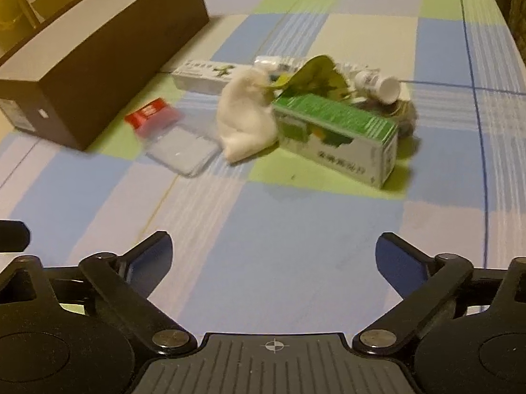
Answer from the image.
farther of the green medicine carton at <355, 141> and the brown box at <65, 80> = brown box
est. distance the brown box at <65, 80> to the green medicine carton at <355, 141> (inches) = 12.9
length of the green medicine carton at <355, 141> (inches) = 4.5
